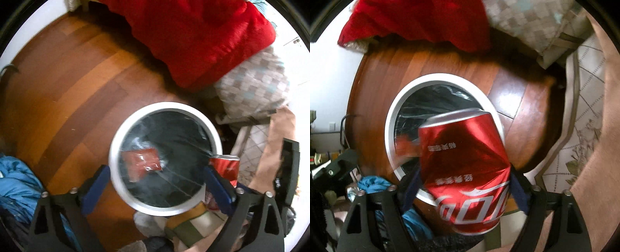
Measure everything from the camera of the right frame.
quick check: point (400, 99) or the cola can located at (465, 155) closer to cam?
cola can located at (465, 155)
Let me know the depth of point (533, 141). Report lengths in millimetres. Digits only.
369
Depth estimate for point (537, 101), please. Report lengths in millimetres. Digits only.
355
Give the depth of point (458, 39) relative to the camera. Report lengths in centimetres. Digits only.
31.2
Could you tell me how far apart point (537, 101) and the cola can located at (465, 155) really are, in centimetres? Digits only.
39.0
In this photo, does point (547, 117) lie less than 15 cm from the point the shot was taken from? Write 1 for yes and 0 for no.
0
